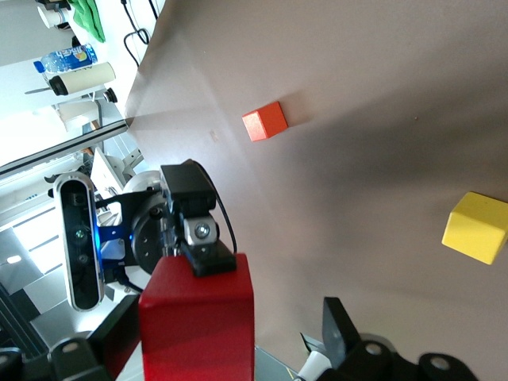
How far do I shift left or right to line up with the red block at (196, 321)?
Left by 1.6 cm.
Quick one: depth of the red block at (196, 321)?
A) 7.5 cm
B) 2.3 cm
C) 4.1 cm
D) 13.7 cm
D
